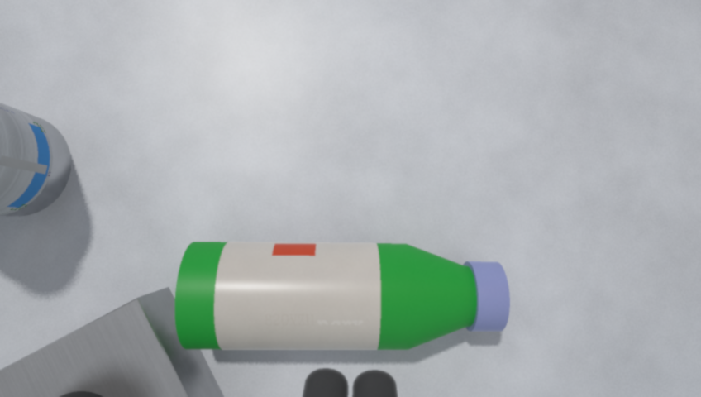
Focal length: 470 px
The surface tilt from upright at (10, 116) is 1 degree.
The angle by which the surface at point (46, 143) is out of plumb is 0 degrees.
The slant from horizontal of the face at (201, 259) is 45 degrees.
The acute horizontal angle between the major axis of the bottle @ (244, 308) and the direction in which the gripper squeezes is 1 degree.
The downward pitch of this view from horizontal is 86 degrees.
